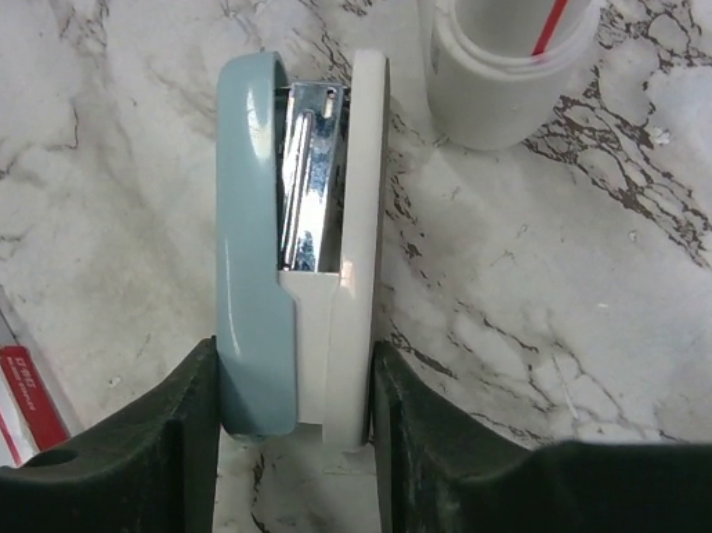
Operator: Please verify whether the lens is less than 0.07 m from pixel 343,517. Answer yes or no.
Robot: no
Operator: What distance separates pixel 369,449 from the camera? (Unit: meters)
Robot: 0.151
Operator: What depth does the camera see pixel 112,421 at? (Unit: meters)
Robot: 0.088
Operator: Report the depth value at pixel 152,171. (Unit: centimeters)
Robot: 17.2
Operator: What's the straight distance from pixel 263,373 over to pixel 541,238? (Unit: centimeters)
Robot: 8.6
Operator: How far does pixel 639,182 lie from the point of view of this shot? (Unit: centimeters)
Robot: 15.5
